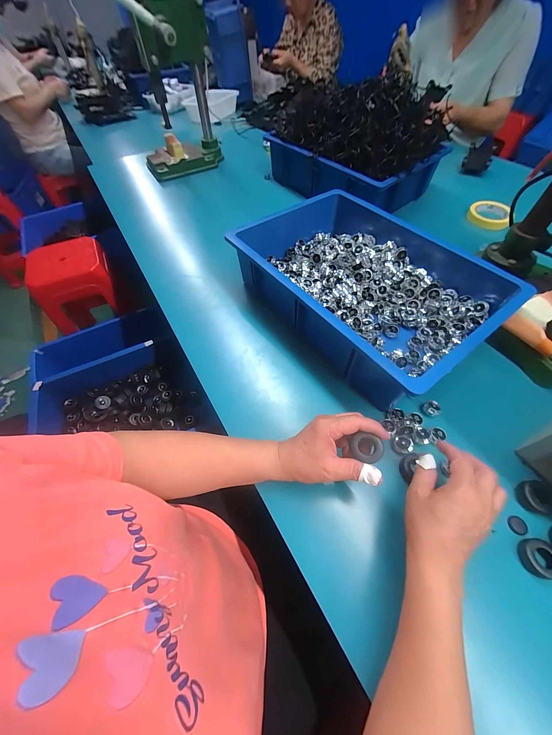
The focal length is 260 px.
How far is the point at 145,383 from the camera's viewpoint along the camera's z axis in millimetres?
726

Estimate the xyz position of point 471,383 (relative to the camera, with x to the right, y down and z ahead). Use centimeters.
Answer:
(37.9, 3.1, 50.7)

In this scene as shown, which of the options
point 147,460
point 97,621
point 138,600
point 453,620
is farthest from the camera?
point 147,460

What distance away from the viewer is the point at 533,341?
1.436 feet

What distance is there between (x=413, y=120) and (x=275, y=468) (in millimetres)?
901

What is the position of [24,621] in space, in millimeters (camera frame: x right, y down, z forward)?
(-134, 135, 139)

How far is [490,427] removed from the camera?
52.2cm

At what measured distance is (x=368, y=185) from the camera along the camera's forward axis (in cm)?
67.4

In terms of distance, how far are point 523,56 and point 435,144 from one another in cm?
96.7

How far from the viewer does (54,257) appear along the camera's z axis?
51.68 inches

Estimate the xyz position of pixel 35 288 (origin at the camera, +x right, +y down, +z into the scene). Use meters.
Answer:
(-1.040, -0.341, 1.131)

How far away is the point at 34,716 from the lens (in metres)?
0.120

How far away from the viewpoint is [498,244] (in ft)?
1.872

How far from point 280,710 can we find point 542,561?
14.37 inches

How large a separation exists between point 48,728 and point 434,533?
0.296 m

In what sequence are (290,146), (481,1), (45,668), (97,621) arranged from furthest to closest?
(481,1) > (290,146) > (97,621) > (45,668)

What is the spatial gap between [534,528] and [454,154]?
119.6 centimetres

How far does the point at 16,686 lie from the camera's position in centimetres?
12.2

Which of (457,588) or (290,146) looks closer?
(457,588)

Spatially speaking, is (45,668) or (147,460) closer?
(45,668)

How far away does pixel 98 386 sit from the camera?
0.721 meters

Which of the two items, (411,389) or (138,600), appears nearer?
(138,600)

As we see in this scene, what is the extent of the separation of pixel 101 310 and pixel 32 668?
2.017m
